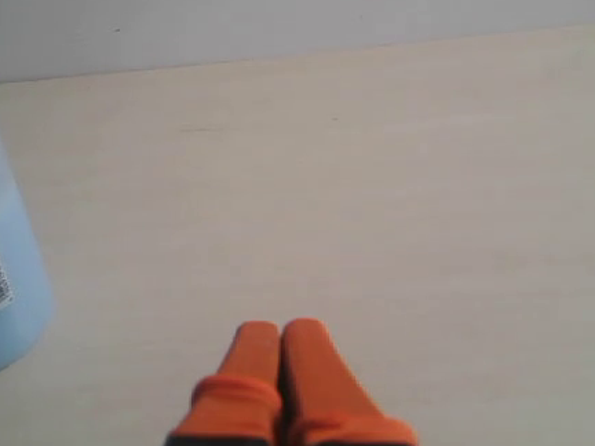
[INFO] the point at (398, 344) camera range (m): 0.359
[INFO] sensor-to-point at (248, 172) distance (m): 0.502
[INFO] the point at (357, 362) observed depth (m): 0.352
[INFO] the point at (50, 28) or the point at (167, 388) in front: point at (167, 388)
[INFO] the point at (419, 88) z distance from camera (m): 0.597
[INFO] the point at (548, 390) distance from lens (m): 0.333
